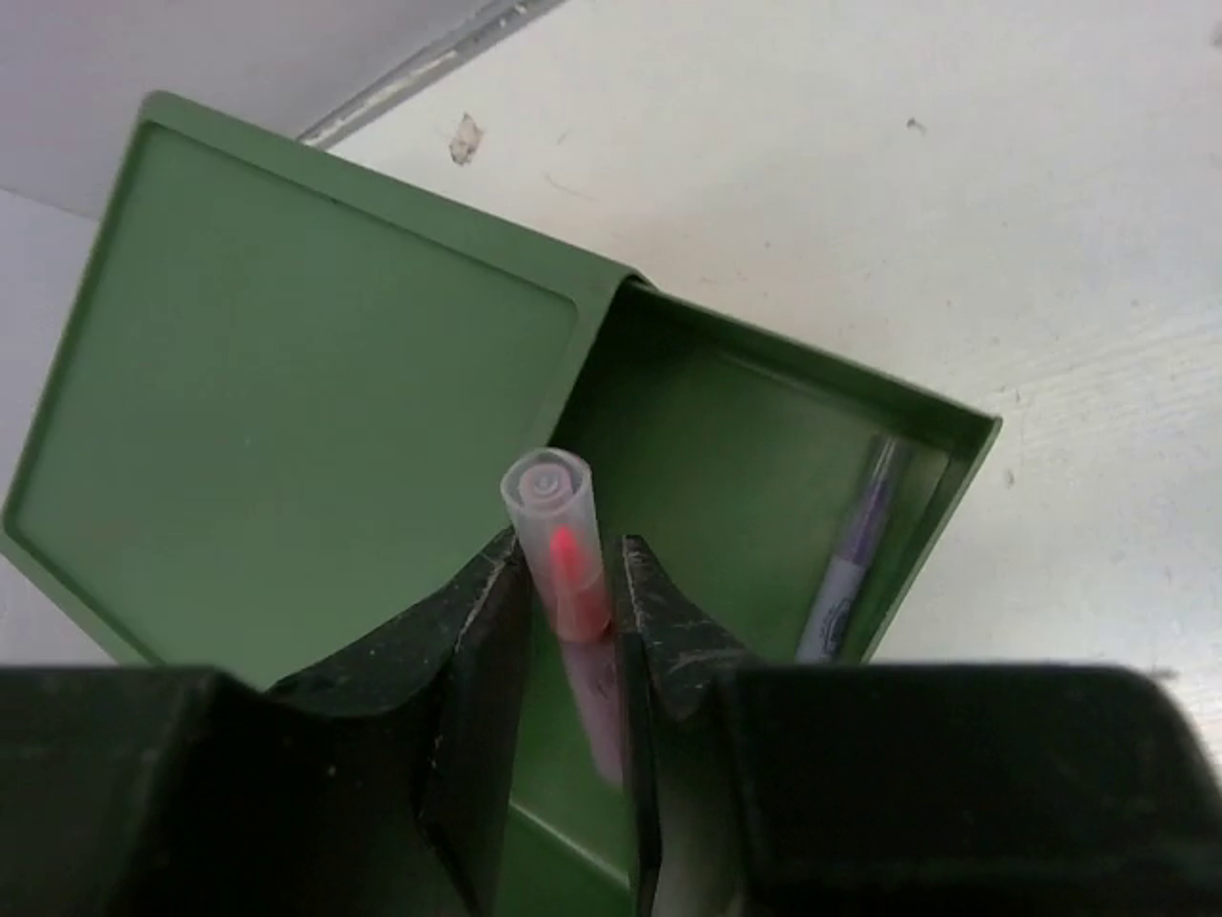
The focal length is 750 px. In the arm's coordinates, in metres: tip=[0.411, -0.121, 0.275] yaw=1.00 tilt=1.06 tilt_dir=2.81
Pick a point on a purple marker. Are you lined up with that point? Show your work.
Purple marker: at (888, 457)
Going straight down, the gripper lands at: (703, 555)
Error right in the image: about 0.058 m
Error up in the image: about 0.029 m
Image right, in the arm's axes = (cos(yaw), sin(yaw)) = (cos(1.00), sin(1.00)) = (0.540, 0.841)
Image up, in the arm's axes = (-sin(yaw), cos(yaw)) = (-0.841, 0.540)
Move = error right * image right + error up * image up = 0.058 * (0.540, 0.841) + 0.029 * (-0.841, 0.540) = (0.007, 0.064) m
New position = tip + move = (0.411, -0.121) + (0.007, 0.064) = (0.418, -0.057) m
Length of the move = sqrt(0.007^2 + 0.064^2) = 0.064 m
Lined up (within 0.02 m)? 0.064 >= 0.02, so no
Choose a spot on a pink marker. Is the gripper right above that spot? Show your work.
Pink marker: at (545, 488)
Going straight down, the gripper lands at: (703, 555)
Error right in the image: about 0.009 m (as if seen from straight overhead; perspective puts the point's pixel left of the landing spot)
Error up in the image: about 0.010 m
Image right, in the arm's axes = (cos(yaw), sin(yaw)) = (cos(1.00), sin(1.00)) = (0.540, 0.841)
Image up, in the arm's axes = (-sin(yaw), cos(yaw)) = (-0.841, 0.540)
Move = error right * image right + error up * image up = 0.009 * (0.540, 0.841) + 0.010 * (-0.841, 0.540) = (-0.004, 0.013) m
New position = tip + move = (0.411, -0.121) + (-0.004, 0.013) = (0.407, -0.108) m
Length of the move = sqrt((-0.004)^2 + 0.013^2) = 0.014 m
Lined up (within 0.02 m)? 0.014 < 0.02, so yes
